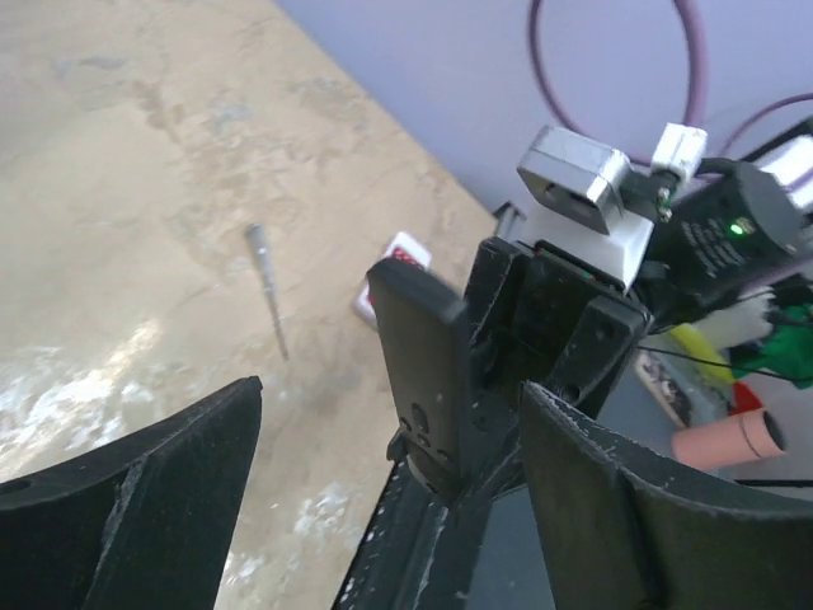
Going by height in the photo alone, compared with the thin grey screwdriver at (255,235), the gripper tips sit lower.
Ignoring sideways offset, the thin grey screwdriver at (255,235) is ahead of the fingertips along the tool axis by 29.2 cm.
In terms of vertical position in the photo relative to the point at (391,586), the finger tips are further up.
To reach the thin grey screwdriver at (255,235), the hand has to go left.
